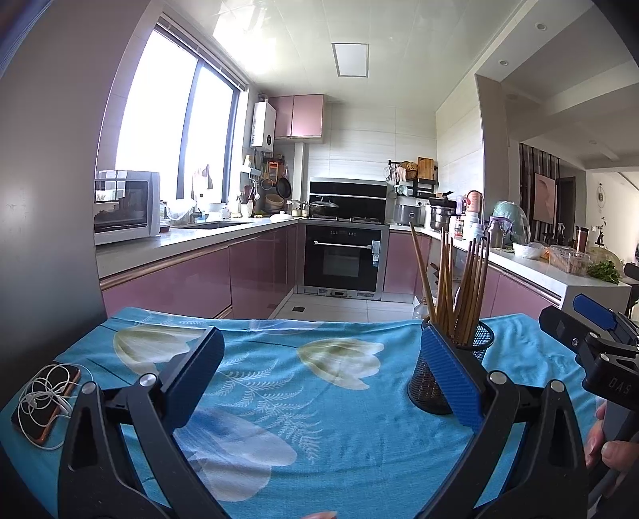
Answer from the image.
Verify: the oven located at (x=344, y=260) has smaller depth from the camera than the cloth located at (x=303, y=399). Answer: No
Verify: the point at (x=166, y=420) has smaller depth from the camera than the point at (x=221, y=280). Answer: Yes
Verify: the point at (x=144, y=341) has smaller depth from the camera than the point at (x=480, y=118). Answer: Yes
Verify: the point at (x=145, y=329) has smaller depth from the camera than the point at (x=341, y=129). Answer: Yes
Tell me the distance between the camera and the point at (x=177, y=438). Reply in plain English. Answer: Its depth is about 0.159 m.
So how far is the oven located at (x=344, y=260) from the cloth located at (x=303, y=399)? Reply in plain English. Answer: Around 2.246 m, point to point.
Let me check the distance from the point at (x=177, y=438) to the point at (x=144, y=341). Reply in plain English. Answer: They're about 0.210 m apart.
